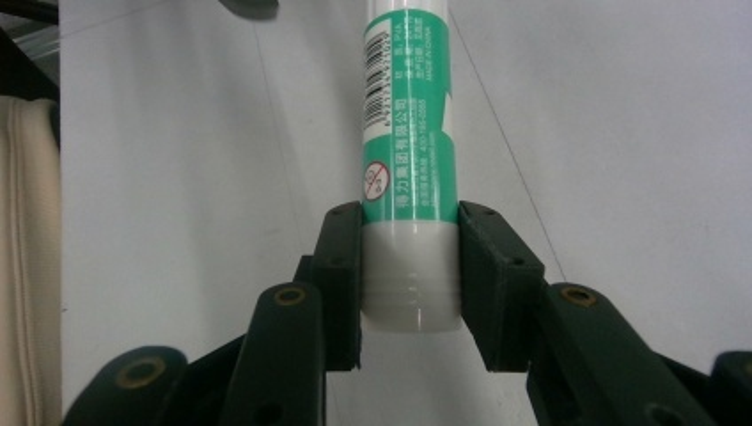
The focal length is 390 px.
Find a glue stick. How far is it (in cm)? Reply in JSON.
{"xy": [410, 233], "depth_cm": 7.6}
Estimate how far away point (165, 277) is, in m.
0.161
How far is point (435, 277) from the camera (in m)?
0.076
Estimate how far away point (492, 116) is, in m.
0.160
